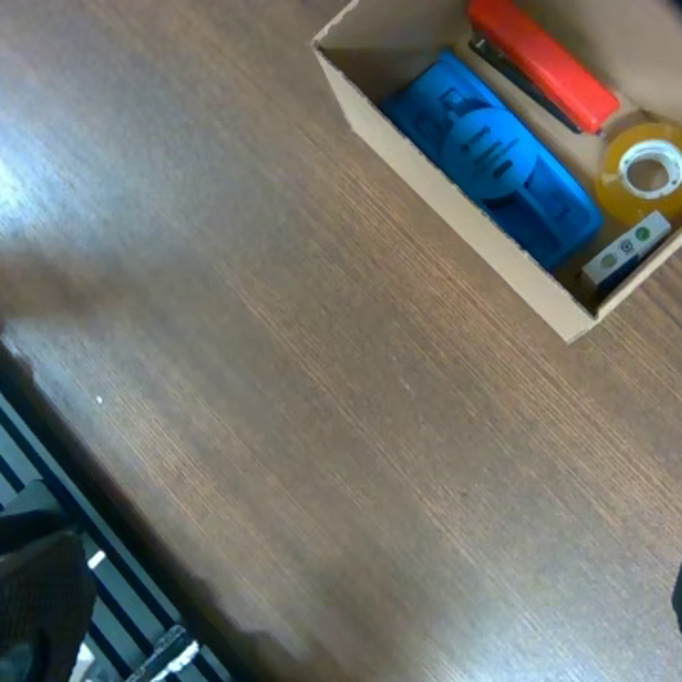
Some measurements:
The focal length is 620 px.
**Gripper vs the box near 681,76 in the camera picture: move up or move down to point straight at it?**
up

**What is the lateral distance, with direction, from the gripper tips to the box near 681,76? Roughly is fine.**
right 15 cm

**What's the distance to the box near 681,76 from the camera position? Roughly is fine.**
32 cm

